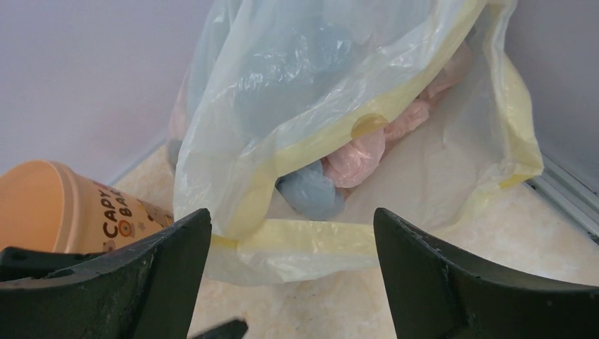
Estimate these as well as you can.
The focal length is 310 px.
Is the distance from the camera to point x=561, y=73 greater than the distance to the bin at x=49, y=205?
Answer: No
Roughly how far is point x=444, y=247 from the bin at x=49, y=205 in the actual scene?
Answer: 564 mm
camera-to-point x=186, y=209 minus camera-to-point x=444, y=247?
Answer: 140 mm
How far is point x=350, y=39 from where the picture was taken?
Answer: 236 mm
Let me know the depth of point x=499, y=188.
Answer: 254 mm
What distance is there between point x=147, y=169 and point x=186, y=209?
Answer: 514 mm
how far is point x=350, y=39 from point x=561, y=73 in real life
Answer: 249 mm
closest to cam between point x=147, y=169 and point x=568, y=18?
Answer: Point x=568, y=18
